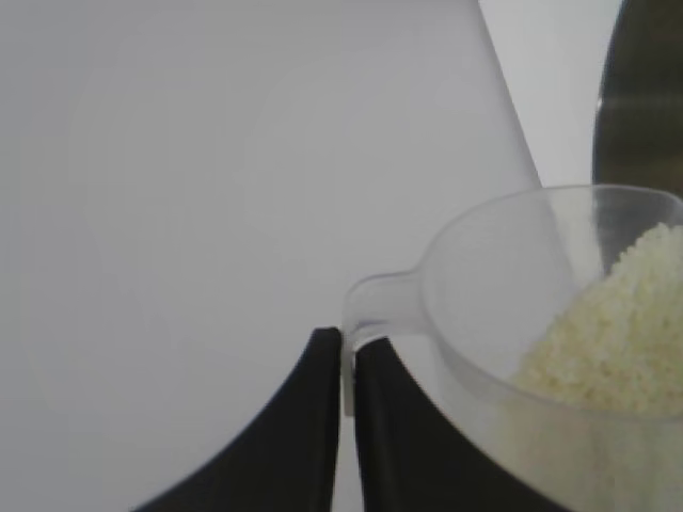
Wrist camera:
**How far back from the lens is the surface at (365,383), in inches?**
3.8 inches

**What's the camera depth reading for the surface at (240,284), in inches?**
20.4 inches

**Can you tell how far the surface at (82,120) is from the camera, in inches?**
20.3 inches

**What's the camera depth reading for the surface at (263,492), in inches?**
2.5 inches

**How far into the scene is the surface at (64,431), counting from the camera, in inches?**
18.7 inches

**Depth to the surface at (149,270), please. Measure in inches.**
19.9 inches

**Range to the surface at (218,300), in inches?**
20.2 inches

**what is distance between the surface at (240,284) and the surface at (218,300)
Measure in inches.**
1.0 inches

